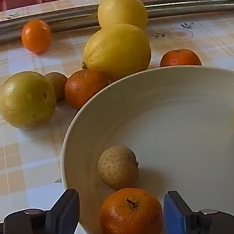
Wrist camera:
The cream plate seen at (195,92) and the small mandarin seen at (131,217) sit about 149 mm from each other.
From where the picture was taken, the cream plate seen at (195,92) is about 274 mm away.
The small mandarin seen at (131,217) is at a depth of 157 mm.
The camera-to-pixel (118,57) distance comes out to 273 mm.
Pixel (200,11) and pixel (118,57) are 211 mm apart.
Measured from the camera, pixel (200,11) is 422 mm away.
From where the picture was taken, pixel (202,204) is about 197 mm away.
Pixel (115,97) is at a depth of 253 mm.
